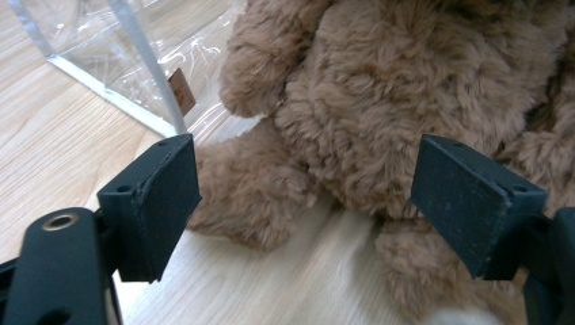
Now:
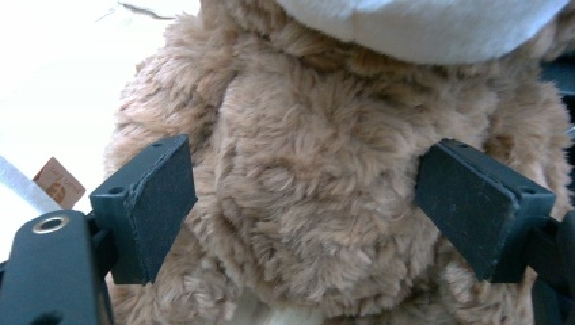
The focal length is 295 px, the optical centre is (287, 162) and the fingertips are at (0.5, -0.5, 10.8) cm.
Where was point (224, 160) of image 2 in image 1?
[318, 72]
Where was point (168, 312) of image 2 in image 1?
[267, 187]
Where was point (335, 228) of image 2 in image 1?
[404, 126]
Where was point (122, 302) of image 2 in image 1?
[232, 174]
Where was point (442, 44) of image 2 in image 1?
out of view
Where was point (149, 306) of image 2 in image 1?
[253, 180]
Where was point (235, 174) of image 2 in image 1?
[326, 82]
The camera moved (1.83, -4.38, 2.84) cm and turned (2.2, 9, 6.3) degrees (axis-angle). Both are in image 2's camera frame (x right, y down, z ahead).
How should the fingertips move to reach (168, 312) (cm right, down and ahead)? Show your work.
Same point in image 1: (267, 187)
Lens distortion: small
Without the rotation = (267, 187) rotated by (-2.2, -9, -6.3) degrees = (223, 204)
Disparity in y = 204 − 312 = -108 px
Pixels from centre = 204 − 162 = 42 px
Depth = (focal length × move down − pixels from centre × move ahead) / disparity = (295 × (-4.38) − 42 × 2.84) / (-108) = (-1292.1 − 119.28) / (-108) = -1411.38 / (-108) = 13.1 cm
Right of the camera = (x − centre x) × depth / focal length = (168 − 287) × 13.1 / 295 = -5.3 cm
Down from the camera = (y − centre y) × depth / focal length = (312 − 162) × 13.1 / 295 = 6.7 cm
Offset = (right, down, depth) − fingertips = (-5.3, 6.7, 13.1) − (0.5, -0.5, 10.8) = (-5.8, 7.2, 2.3) cm
Would closing now pinch that exact spot? no
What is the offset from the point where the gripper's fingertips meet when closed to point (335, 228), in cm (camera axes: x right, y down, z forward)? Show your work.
Same point in image 1: (404, 126)
Lens distortion: small
Without the rotation = (404, 126) rotated by (-2.2, -9, -6.3) degrees = (349, 129)
Disparity in y = 129 − 228 = -99 px
Pixels from centre = 129 − 162 = -33 px
Depth = (focal length × move down − pixels from centre × move ahead) / disparity = (295 × (-4.38) − (-33) × 2.84) / (-99) = (-1292.1 − (-93.72)) / (-99) = -1198.38 / (-99) = 12.1 cm
Right of the camera = (x − centre x) × depth / focal length = (335 − 287) × 12.1 / 295 = 2.0 cm
Down from the camera = (y − centre y) × depth / focal length = (228 − 162) × 12.1 / 295 = 2.7 cm
Offset = (right, down, depth) − fingertips = (2.0, 2.7, 12.1) − (0.5, -0.5, 10.8) = (1.5, 3.2, 1.3) cm
Would closing now pinch that exact spot? no
